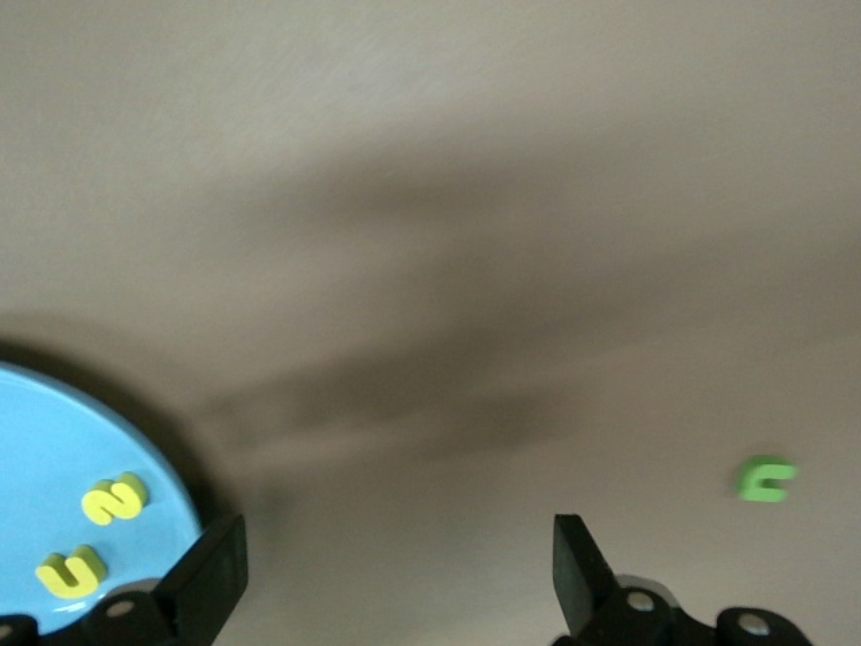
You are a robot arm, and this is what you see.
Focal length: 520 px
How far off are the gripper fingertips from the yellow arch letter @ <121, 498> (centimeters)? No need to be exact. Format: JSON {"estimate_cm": 15}
